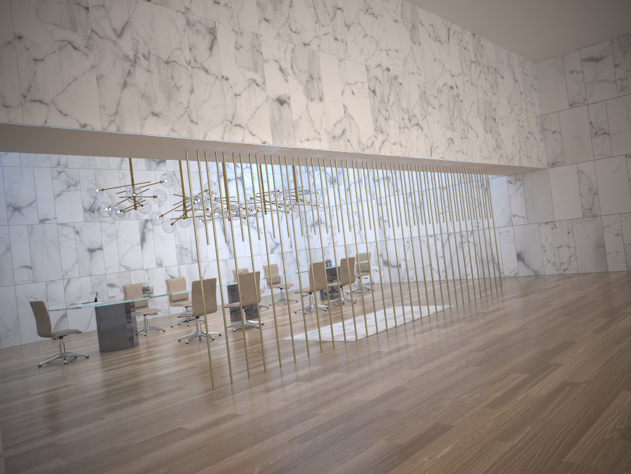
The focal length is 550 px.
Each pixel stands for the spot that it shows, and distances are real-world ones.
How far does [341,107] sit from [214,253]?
9.05m

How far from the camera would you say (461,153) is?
9571 millimetres

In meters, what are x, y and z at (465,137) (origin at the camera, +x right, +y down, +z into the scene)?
(2.68, -1.77, 9.74)

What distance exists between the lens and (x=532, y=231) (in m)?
13.2

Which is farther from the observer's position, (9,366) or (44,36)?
(9,366)

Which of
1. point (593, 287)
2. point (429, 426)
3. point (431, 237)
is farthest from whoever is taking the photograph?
point (431, 237)

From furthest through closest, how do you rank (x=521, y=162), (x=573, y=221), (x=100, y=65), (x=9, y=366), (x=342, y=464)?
(x=573, y=221) > (x=521, y=162) > (x=9, y=366) > (x=100, y=65) > (x=342, y=464)

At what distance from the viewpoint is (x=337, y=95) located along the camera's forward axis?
7081mm

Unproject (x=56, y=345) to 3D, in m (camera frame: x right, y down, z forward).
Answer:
(-4.98, 2.10, 10.53)

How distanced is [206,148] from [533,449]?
4.22 metres

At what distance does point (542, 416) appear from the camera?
3694 millimetres

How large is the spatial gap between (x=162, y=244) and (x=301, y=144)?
28.3 feet

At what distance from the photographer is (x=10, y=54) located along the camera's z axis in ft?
13.5

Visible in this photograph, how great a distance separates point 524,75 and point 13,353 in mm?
12034

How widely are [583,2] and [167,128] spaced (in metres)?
8.14

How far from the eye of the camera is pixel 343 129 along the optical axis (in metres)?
7.10

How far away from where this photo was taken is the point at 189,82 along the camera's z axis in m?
5.33

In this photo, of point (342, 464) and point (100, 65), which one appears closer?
point (342, 464)

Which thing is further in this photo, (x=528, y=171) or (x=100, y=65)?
(x=528, y=171)

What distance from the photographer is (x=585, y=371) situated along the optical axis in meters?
4.63

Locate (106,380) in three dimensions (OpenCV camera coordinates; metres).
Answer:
(-2.55, 1.74, 6.65)

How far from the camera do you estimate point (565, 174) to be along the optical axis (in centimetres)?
1258

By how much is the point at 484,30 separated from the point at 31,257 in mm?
10329
